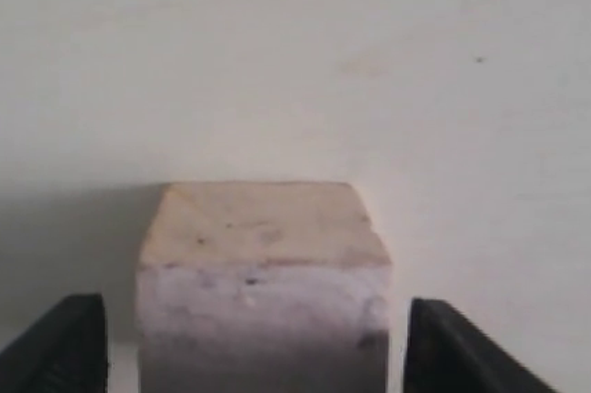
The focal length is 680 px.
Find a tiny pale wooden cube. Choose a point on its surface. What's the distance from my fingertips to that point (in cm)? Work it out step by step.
Where the fingertips would meet: at (265, 347), depth ≈ 12.0 cm
Tiny pale wooden cube: at (267, 328), depth ≈ 10.4 cm
Ahead = object depth − fingertip depth = 10.4 − 12.0 = -1.6 cm
Right of the fingertips ≈ 0.0 cm
Down from the fingertips ≈ -0.7 cm
Distance = √(ahead² + right² + down²) = √((-1.6)² + 0.0² + (-0.7)²) = 1.7 cm
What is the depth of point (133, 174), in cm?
14.1
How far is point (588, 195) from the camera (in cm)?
14.2
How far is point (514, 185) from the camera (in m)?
0.142
